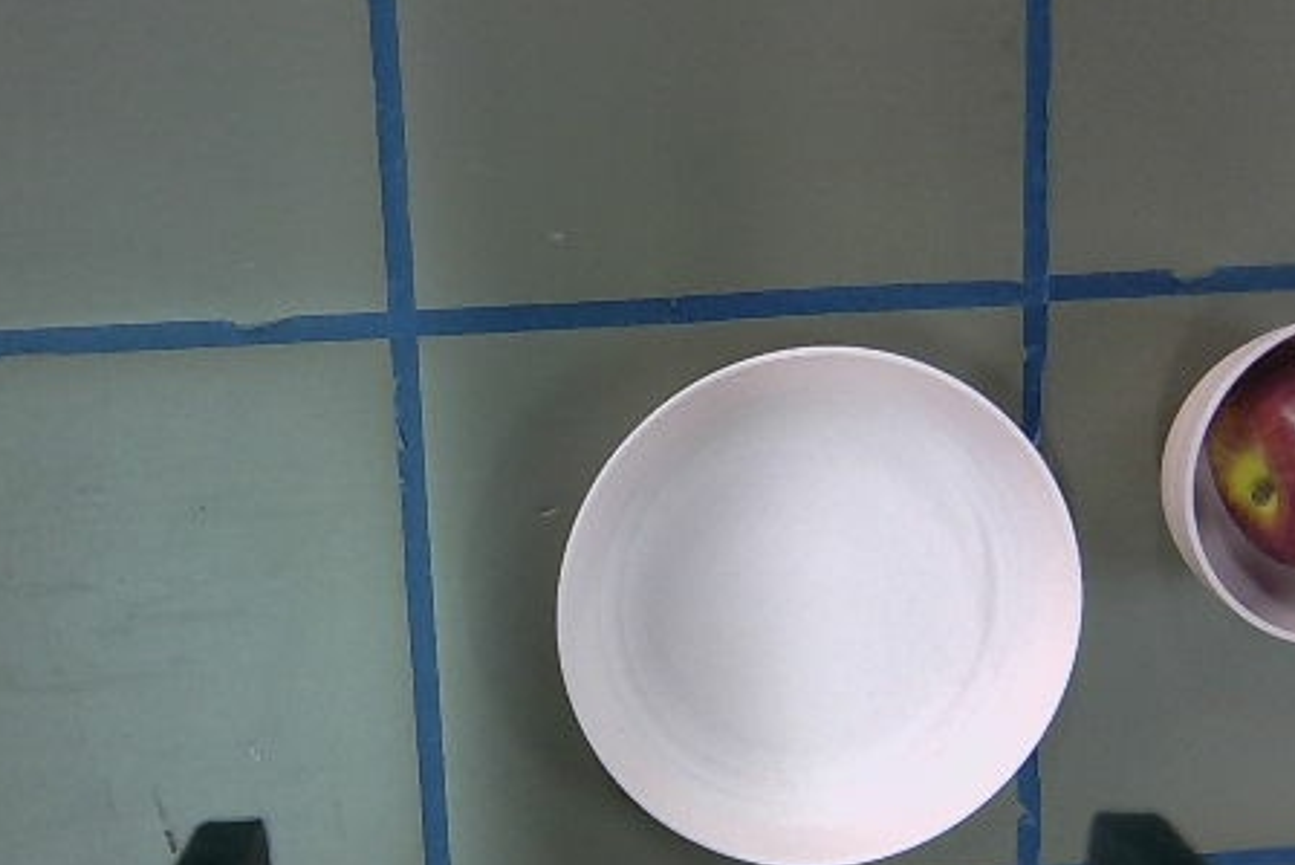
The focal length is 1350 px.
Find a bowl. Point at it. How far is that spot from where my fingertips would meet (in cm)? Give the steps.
Where the fingertips would meet: pixel (675, 852), depth ≈ 15.9 cm
Bowl: pixel (822, 588), depth ≈ 52.4 cm
Forward = object depth - fingertip depth = 52.4 - 15.9 = 36.5 cm
Right of the fingertips ≈ 8.3 cm
Down from the fingertips ≈ -1.4 cm
Straight-line distance = sqrt(forward^2 + right^2 + down^2) = sqrt(36.5^2 + 8.3^2 + (-1.4)^2) = 37.5 cm
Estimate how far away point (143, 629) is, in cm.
51.0
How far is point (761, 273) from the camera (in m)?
0.506
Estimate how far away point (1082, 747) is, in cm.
54.8
